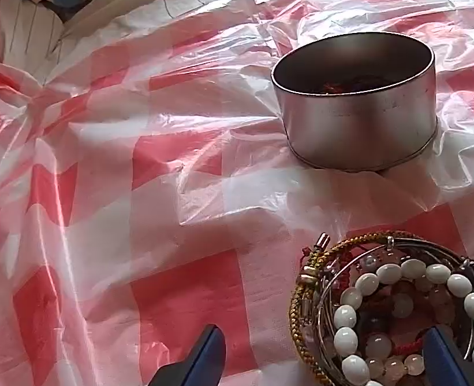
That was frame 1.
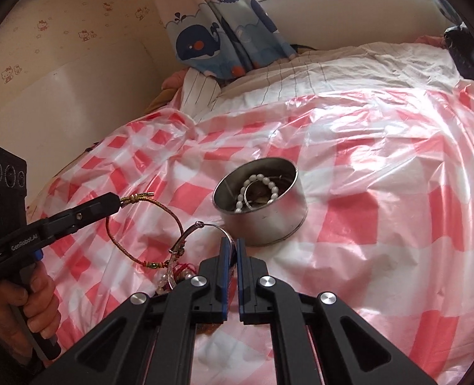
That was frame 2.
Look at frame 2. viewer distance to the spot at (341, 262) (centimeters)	13.2
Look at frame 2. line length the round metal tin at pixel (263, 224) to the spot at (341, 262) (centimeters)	7.8
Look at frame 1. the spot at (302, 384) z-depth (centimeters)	11.8
